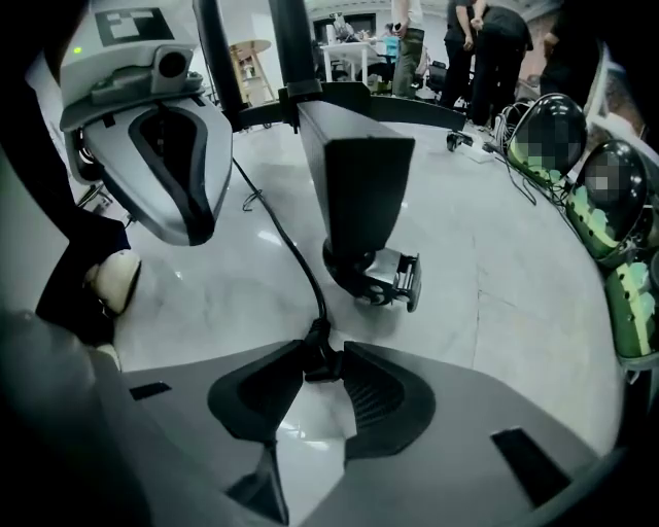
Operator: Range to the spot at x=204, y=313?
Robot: approx. 13.7 cm
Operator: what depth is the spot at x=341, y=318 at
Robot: approx. 12.9 cm
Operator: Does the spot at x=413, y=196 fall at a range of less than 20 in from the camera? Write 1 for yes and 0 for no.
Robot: 1
